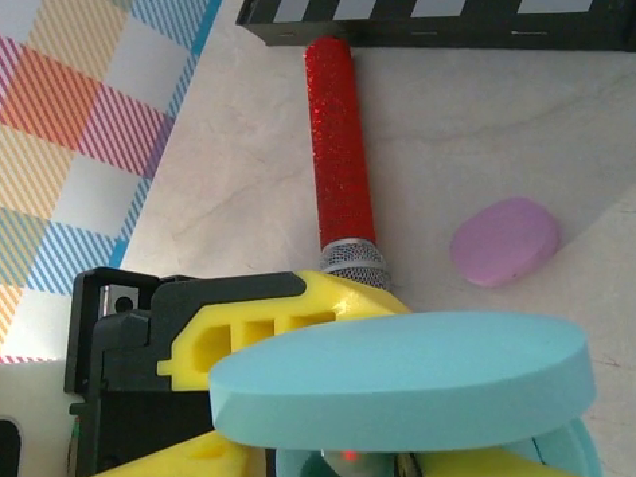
- fingertip offset to the lid: 1 centimeter right / 3 centimeters up / 2 centimeters back
- gripper-closest of the purple oval case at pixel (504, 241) and the earbud: The earbud
